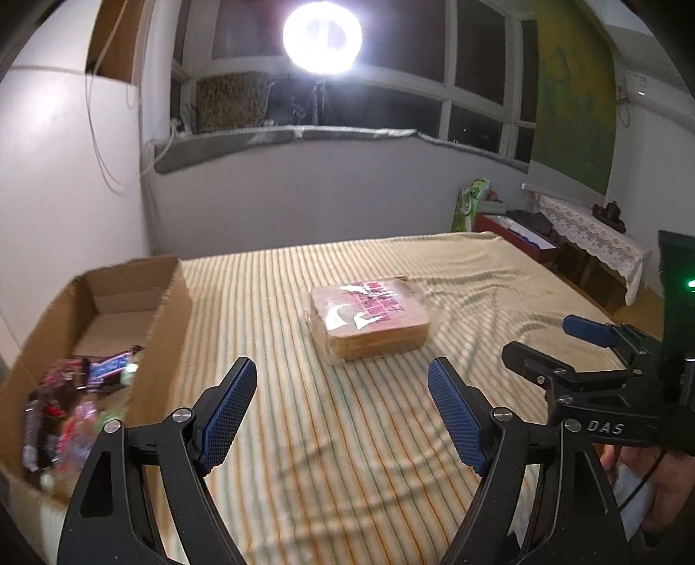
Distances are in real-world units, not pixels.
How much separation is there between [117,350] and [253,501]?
20.0cm

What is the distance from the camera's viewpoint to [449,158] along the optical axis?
83.1 centimetres

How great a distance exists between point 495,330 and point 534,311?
90 mm

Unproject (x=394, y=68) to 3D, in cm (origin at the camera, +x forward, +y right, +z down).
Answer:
(119.0, 31.9, -133.5)

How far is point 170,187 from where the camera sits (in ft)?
1.998

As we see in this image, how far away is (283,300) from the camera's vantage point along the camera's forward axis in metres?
0.291

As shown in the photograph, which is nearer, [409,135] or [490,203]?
[409,135]

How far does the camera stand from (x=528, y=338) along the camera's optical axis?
0.244m

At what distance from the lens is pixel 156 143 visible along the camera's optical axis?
0.536 meters

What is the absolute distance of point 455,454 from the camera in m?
0.147

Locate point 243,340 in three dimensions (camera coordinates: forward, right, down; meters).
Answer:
(0.236, -0.092, 0.047)

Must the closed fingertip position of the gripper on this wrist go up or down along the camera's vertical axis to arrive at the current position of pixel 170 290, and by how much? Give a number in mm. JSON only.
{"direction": "up", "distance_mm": 34}

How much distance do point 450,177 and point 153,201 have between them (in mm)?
1005

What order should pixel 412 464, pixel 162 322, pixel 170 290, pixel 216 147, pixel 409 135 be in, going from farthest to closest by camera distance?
1. pixel 409 135
2. pixel 216 147
3. pixel 170 290
4. pixel 162 322
5. pixel 412 464

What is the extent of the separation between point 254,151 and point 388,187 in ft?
1.440

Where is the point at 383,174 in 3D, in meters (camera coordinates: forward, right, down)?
(0.799, 0.134, -0.368)

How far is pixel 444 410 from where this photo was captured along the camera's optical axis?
9.1 centimetres

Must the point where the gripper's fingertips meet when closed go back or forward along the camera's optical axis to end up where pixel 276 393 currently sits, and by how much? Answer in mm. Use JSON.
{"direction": "forward", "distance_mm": 60}

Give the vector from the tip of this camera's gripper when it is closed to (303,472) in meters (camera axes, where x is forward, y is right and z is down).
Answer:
(0.008, -0.023, 0.079)

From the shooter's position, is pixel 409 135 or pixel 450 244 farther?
pixel 409 135

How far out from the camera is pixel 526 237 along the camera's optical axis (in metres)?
0.775

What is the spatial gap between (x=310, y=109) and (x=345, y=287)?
4.404 ft

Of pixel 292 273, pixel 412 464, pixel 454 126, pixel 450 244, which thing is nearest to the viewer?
pixel 412 464

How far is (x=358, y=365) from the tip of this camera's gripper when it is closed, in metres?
0.094

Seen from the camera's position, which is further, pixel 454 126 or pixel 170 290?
pixel 454 126

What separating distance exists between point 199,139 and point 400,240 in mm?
600

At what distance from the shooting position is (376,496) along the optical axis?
12.5 cm
